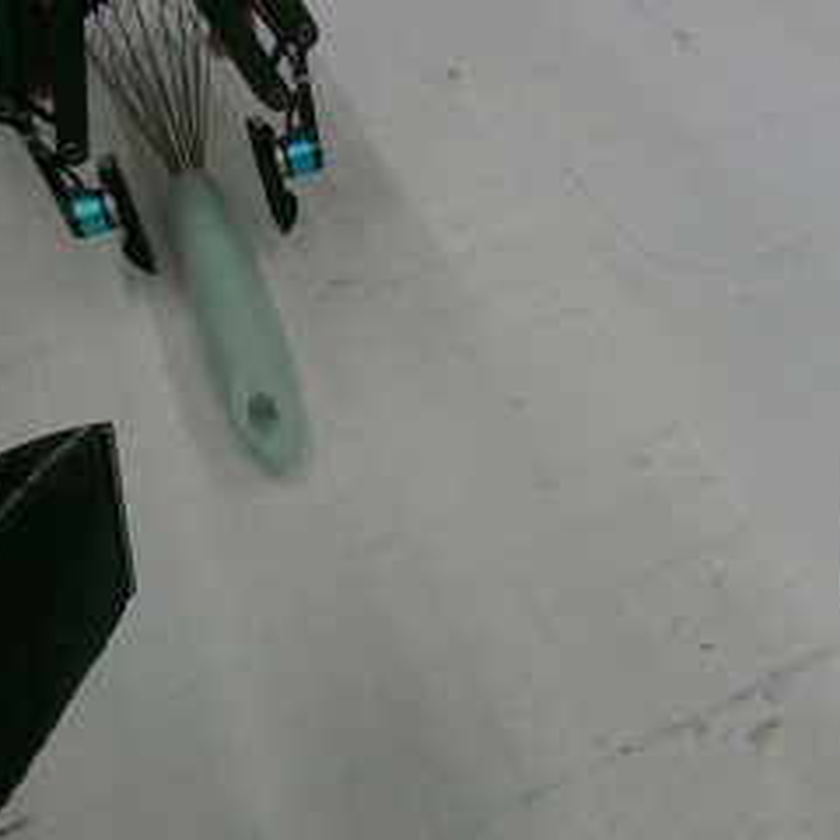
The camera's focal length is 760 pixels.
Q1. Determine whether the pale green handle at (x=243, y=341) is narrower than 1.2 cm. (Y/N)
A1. N

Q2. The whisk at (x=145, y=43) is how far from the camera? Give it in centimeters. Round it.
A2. 39 cm

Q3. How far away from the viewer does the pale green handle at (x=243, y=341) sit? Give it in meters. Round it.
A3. 0.25 m

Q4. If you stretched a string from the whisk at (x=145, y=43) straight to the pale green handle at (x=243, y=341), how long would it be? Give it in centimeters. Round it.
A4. 23 cm

